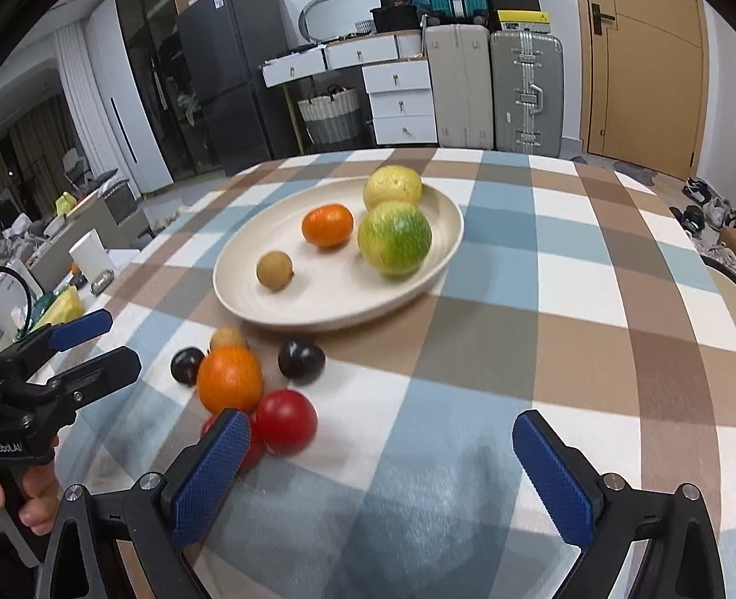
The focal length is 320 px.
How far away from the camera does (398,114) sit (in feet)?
5.141

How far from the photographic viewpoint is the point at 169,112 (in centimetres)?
202.5

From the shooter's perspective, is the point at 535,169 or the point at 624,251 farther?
the point at 535,169

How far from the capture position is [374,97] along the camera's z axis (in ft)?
5.028

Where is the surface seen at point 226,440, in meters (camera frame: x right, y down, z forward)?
(-0.046, 0.044, 0.088)

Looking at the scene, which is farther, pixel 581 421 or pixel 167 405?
pixel 167 405

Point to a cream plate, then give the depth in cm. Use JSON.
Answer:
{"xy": [263, 299], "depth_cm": 24.2}

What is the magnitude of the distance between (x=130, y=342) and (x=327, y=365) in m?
0.220

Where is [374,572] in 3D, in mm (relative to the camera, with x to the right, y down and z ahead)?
(1, 115, 99)

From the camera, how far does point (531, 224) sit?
26.1cm

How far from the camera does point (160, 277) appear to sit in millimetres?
326

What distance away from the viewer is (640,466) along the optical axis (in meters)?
0.099

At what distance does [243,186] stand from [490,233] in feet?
1.365

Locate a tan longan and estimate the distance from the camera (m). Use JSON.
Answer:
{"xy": [274, 271], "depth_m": 0.234}

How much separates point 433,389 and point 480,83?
1.691 meters

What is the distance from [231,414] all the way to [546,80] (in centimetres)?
174.1

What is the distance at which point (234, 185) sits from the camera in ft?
1.681

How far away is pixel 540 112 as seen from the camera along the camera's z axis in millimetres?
1228

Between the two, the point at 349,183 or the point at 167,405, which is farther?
the point at 349,183

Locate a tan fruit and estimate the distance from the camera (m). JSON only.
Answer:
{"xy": [229, 338], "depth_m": 0.189}
